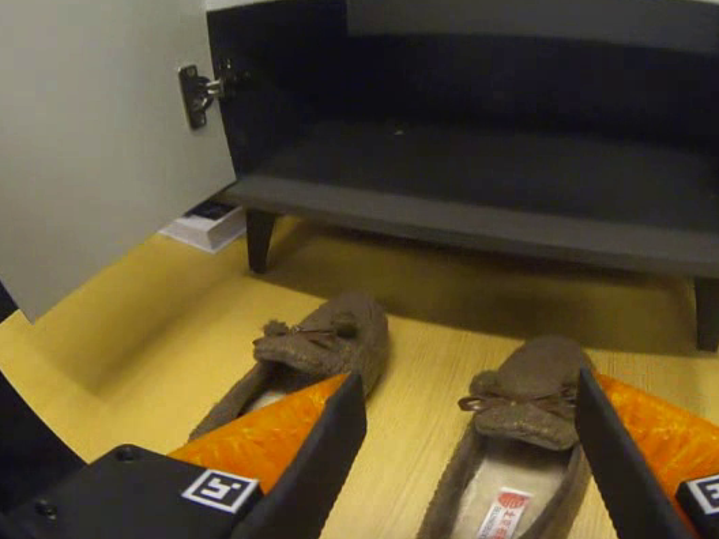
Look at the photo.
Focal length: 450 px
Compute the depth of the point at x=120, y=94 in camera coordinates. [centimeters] approximately 28.2 centimeters
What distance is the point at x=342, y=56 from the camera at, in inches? approximately 20.7 inches
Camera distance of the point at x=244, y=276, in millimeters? approximately 468 millimeters
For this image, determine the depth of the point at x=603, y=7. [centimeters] approximately 33.8 centimeters
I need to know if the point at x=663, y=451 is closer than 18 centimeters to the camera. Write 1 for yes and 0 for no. 1
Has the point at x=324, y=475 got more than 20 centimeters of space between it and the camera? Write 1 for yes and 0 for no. 0
